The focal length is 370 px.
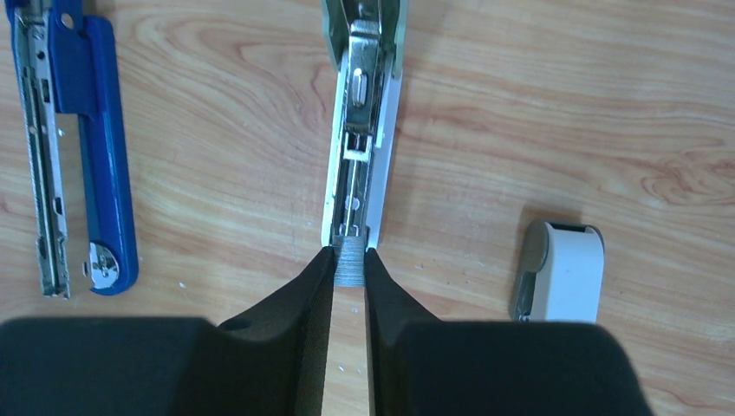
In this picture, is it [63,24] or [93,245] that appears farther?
[93,245]

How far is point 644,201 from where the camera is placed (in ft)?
0.597

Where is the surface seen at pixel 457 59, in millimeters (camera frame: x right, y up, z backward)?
(44, 69, -175)

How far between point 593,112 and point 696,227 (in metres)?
0.079

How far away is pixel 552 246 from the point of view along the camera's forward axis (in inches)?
6.48

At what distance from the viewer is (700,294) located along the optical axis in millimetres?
190

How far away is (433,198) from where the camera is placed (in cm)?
19.3

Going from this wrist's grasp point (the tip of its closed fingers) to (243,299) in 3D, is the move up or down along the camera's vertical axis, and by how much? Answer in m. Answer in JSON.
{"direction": "down", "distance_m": 0.036}

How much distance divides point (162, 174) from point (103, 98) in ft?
0.153

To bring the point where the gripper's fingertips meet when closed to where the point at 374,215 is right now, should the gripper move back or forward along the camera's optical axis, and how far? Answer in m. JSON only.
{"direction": "forward", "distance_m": 0.037}

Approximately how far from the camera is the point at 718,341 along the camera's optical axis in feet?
0.639

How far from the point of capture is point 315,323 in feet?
0.281

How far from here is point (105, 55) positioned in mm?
186

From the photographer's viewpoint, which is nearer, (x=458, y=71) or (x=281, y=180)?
(x=458, y=71)

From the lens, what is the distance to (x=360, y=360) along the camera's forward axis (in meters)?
0.221

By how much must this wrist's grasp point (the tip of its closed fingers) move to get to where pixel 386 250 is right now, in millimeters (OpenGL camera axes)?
(18, -5, -53)

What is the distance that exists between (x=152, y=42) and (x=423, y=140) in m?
0.146

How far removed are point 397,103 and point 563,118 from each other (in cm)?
8.0

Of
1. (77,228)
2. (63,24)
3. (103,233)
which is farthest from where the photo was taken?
(103,233)

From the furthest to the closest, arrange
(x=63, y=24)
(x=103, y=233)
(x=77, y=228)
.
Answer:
(x=103, y=233) > (x=77, y=228) > (x=63, y=24)

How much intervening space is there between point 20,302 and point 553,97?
335 millimetres

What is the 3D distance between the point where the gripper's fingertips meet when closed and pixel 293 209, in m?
0.065

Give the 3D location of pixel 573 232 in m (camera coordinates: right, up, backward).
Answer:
(0.094, -0.012, -0.167)

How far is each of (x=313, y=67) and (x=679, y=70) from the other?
0.168 meters

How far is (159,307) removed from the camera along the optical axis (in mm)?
227

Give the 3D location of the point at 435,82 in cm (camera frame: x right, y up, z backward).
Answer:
(3.4, 5.9, -17.9)
